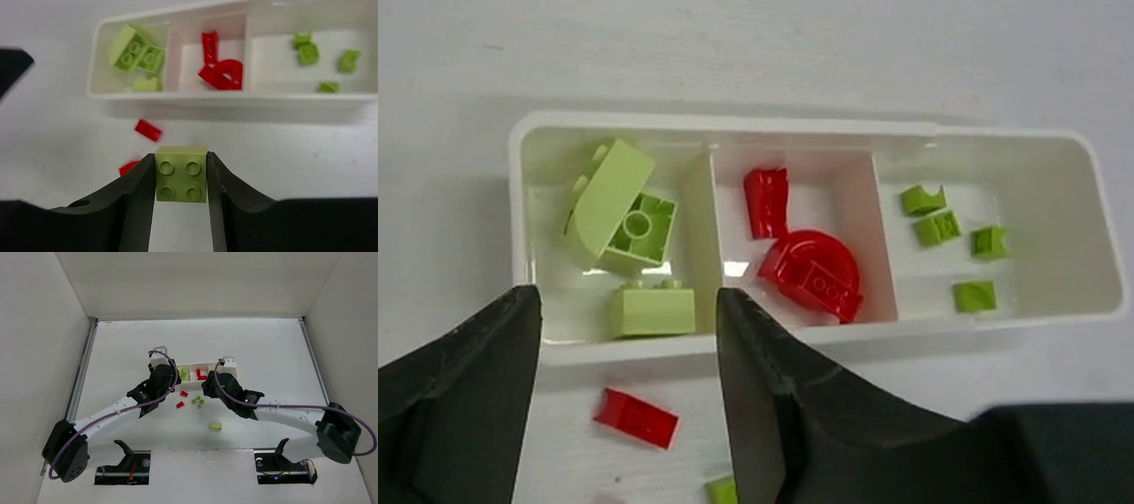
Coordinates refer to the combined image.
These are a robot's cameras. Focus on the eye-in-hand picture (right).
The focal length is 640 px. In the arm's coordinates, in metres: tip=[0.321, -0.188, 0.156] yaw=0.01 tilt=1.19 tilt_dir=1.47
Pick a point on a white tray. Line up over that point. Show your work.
White tray: at (545, 181)
Going straight down, the gripper lands at: (581, 342)
Offset right in the image: about -0.012 m
Offset up in the image: about 0.080 m
Image right, in the arm's axes = (cos(yaw), sin(yaw)) = (cos(0.01), sin(0.01)) = (1.000, 0.010)
Image up, in the arm's axes = (-sin(yaw), cos(yaw)) = (-0.010, 1.000)
Move = offset right * image right + offset up * image up = -0.012 * (1.000, 0.010) + 0.080 * (-0.010, 1.000) = (-0.013, 0.080) m
New position = tip + move = (0.321, -0.188) + (-0.013, 0.080) = (0.308, -0.108) m
Length of the move = sqrt((-0.013)^2 + 0.080^2) = 0.081 m
Lined up before moving (within 0.02 m)? 0.081 >= 0.02, so no
